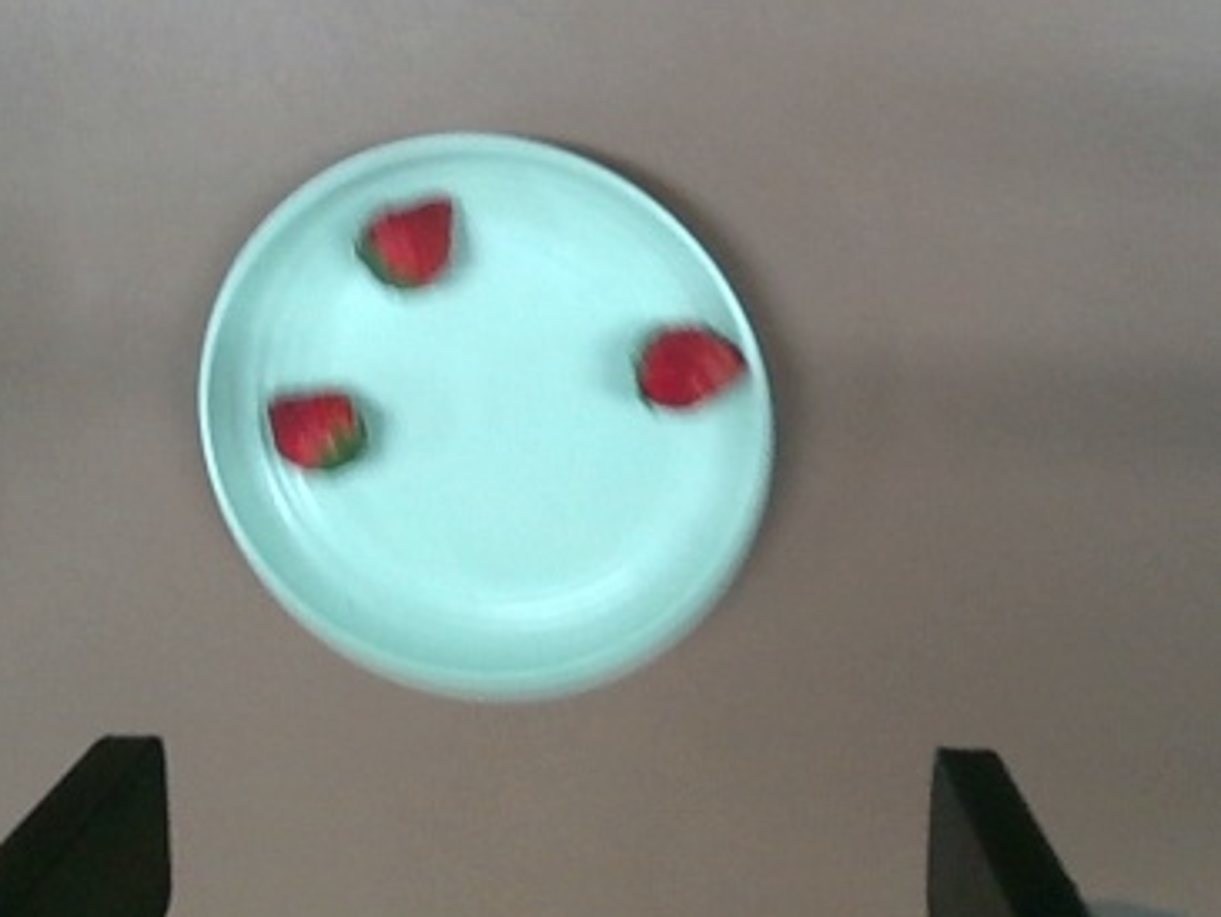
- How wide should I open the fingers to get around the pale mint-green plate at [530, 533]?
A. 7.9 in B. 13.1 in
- A.
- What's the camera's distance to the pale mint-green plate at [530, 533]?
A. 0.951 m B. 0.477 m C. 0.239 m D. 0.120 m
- B.
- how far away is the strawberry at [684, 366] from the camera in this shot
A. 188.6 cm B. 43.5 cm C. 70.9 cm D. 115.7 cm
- B.
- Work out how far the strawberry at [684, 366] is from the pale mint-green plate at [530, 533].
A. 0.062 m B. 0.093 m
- B.
